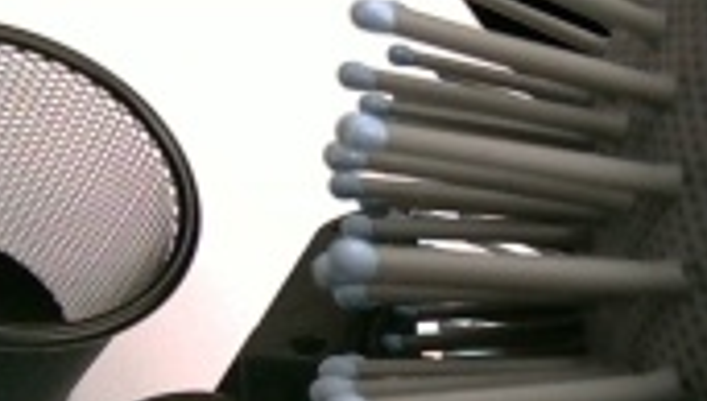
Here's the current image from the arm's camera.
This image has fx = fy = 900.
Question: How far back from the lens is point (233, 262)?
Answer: Around 38.0 centimetres

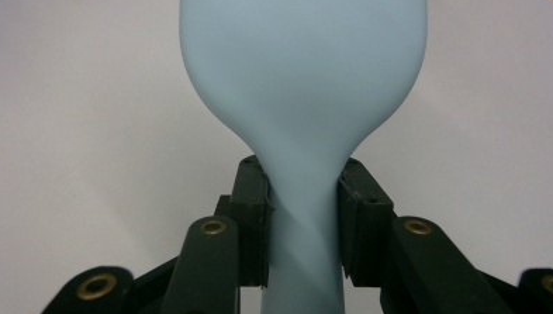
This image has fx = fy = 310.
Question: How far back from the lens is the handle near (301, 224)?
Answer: Around 7.6 centimetres

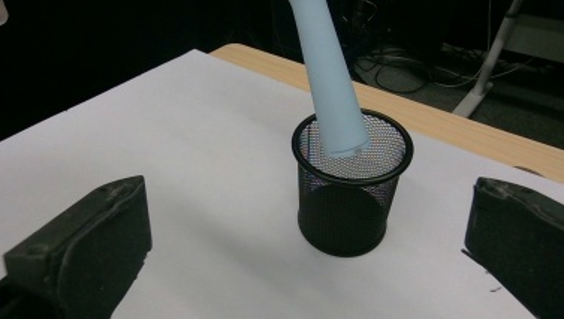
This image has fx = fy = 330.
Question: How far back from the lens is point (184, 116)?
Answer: Around 45.1 centimetres

